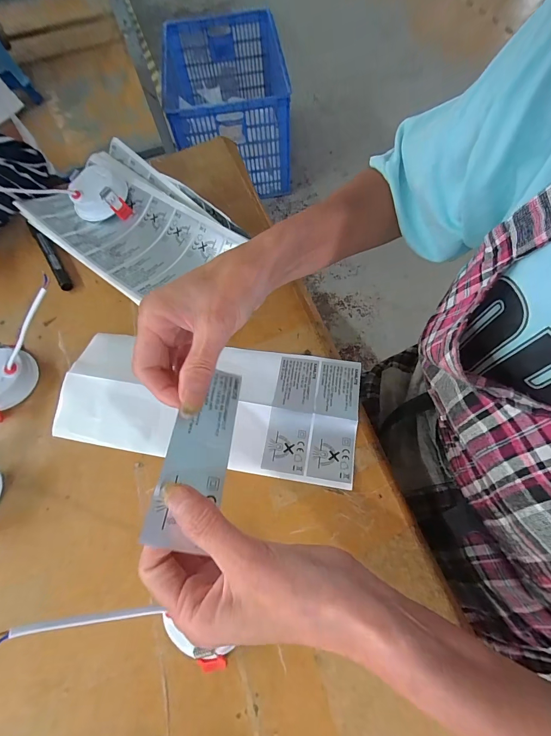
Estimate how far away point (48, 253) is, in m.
0.421
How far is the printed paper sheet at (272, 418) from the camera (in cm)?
33.6
